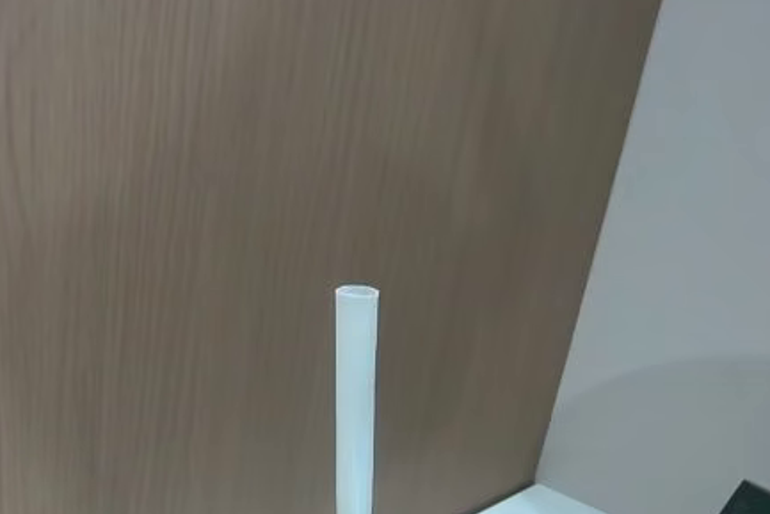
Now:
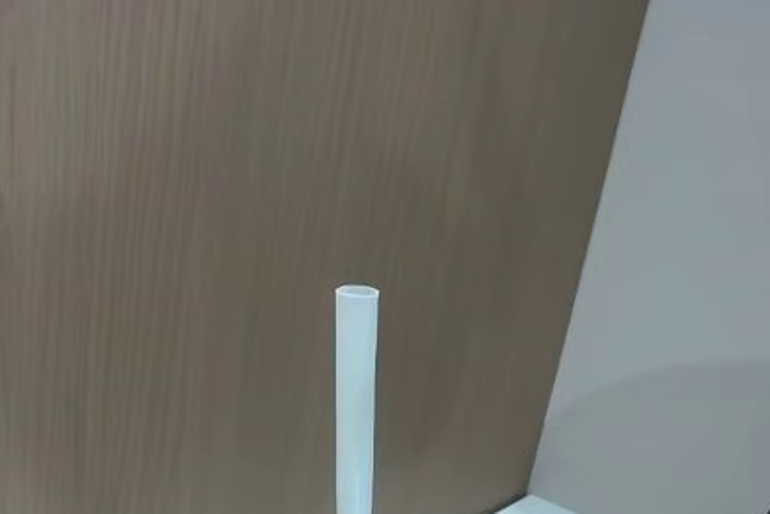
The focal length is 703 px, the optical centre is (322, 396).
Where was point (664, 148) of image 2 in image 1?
[674, 144]
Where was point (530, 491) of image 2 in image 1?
[537, 480]
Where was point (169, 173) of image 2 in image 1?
[180, 181]
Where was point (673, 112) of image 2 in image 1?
[684, 109]
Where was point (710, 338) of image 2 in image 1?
[716, 333]
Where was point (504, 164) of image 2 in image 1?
[510, 163]
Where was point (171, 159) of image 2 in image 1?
[181, 168]
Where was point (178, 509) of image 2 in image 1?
[188, 494]
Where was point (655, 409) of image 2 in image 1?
[661, 403]
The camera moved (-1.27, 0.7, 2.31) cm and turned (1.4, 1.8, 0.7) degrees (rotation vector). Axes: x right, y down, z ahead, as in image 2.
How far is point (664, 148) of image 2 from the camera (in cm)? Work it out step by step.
In image 1: (674, 144)
Lens distortion: small
With the camera's turn undone = (674, 144) rotated by (-1.4, -1.8, -0.7) degrees = (641, 163)
Parallax in x = 641 − 664 = -23 px
Pixels from centre = 641 − 322 = 319 px
Depth = (focal length × move right − pixels from centre × move ahead) ÷ parallax = (703 × (-1.27) − 319 × 2.31) ÷ (-23) = (-892.81 − 736.89) ÷ (-23) = -1629.7 ÷ (-23) = 70.9 cm
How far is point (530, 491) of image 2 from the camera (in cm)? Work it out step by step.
In image 1: (537, 480)
Lens distortion: small
With the camera's turn undone = (537, 480) rotated by (-1.4, -1.8, -0.7) degrees = (515, 494)
Parallax in x = 515 − 530 = -15 px
Pixels from centre = 515 − 322 = 193 px
Depth = (focal length × move right − pixels from centre × move ahead) ÷ parallax = (703 × (-1.27) − 193 × 2.31) ÷ (-15) = (-892.81 − 445.83) ÷ (-15) = -1338.64 ÷ (-15) = 89.2 cm
